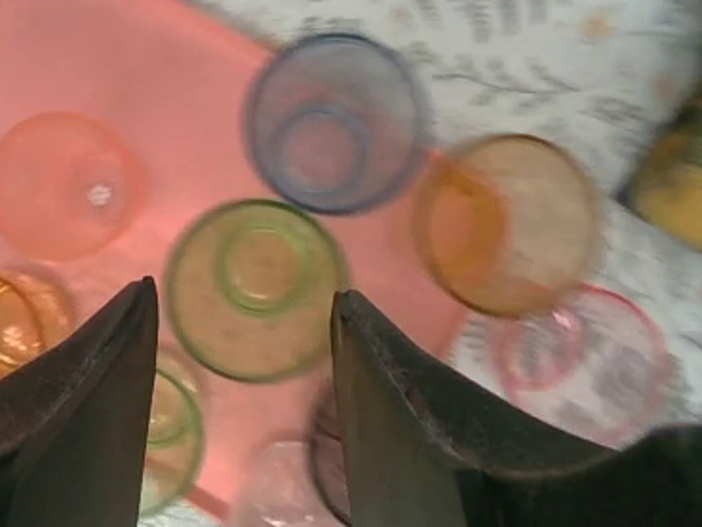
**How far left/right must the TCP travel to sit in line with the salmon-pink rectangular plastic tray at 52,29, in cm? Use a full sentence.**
For the fingers to line up with the salmon-pink rectangular plastic tray at 52,29, the hand should shift 13.0 centimetres to the left.

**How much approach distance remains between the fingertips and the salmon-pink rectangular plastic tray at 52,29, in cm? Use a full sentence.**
Along the gripper's pointing direction, the salmon-pink rectangular plastic tray at 52,29 lies ahead of the fingertips by 31.7 centimetres.

